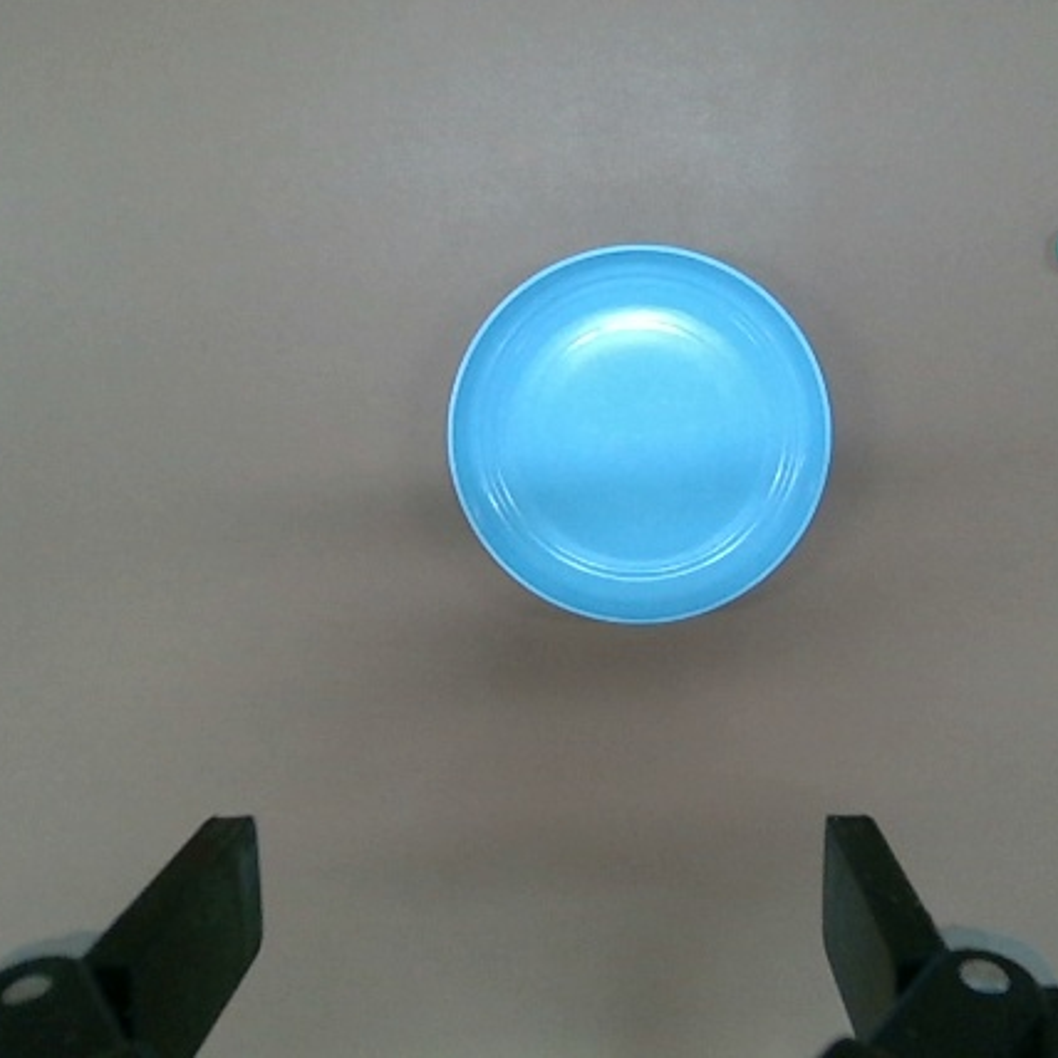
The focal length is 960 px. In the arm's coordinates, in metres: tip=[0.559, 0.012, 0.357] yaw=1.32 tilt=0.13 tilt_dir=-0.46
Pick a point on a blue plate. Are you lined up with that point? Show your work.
Blue plate: at (638, 412)
Going straight down, the gripper lands at: (603, 446)
Offset right in the picture: about 0.019 m
Offset up in the picture: about 0.017 m
Picture right, in the arm's axes = (cos(yaw), sin(yaw)) = (cos(1.32), sin(1.32)) = (0.248, 0.969)
Picture up, in the arm's axes = (-sin(yaw), cos(yaw)) = (-0.969, 0.248)
Move = offset right * picture right + offset up * picture up = 0.019 * (0.248, 0.969) + 0.017 * (-0.969, 0.248) = (-0.012, 0.023) m
New position = tip + move = (0.559, 0.012) + (-0.012, 0.023) = (0.547, 0.035) m
Length of the move = sqrt((-0.012)^2 + 0.023^2) = 0.026 m
Lined up (within 0.02 m)? 0.026 >= 0.02, so no
